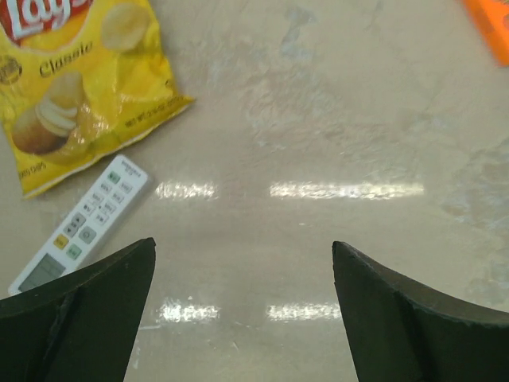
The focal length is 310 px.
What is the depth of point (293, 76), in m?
0.298
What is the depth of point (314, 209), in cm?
28.8
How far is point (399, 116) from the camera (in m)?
0.297
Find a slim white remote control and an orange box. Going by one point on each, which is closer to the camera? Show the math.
Slim white remote control: at (82, 232), depth ≈ 26.1 cm
Orange box: at (490, 13), depth ≈ 29.0 cm
Comparison: 26.1 < 29.0
Closer: slim white remote control
